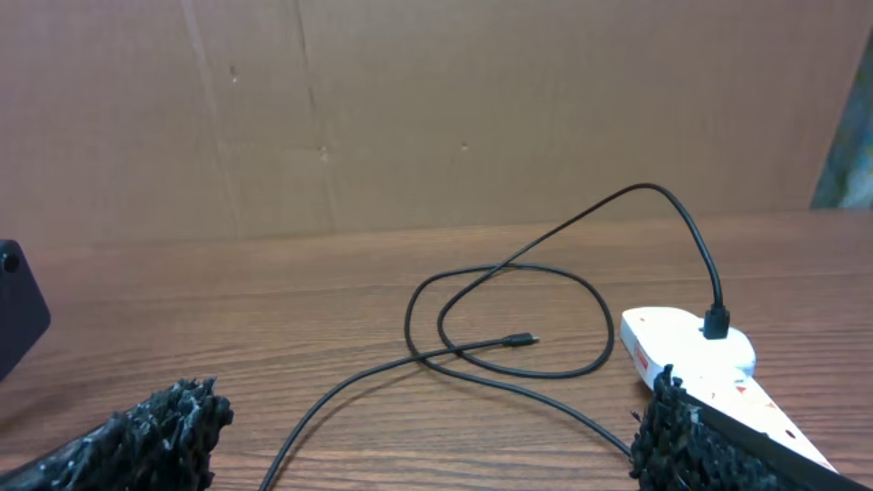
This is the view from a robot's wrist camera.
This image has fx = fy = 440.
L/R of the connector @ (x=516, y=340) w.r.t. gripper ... right
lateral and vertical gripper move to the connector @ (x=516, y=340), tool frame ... 0.072 m right, then 0.168 m down
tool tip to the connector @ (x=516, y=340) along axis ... 0.248 m
